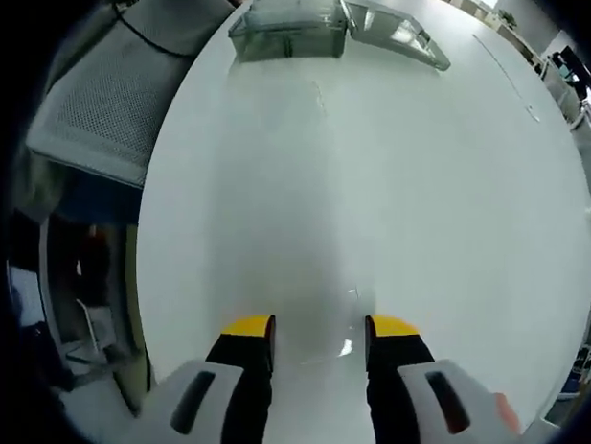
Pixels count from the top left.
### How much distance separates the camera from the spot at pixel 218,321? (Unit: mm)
124 mm.

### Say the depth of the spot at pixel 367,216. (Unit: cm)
12.6 cm.

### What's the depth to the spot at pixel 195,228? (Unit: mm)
138 mm.

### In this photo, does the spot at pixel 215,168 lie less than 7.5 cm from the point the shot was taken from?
Nope.

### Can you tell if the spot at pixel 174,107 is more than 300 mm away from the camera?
Nope.

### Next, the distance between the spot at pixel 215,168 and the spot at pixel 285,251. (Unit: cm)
8.4 cm.

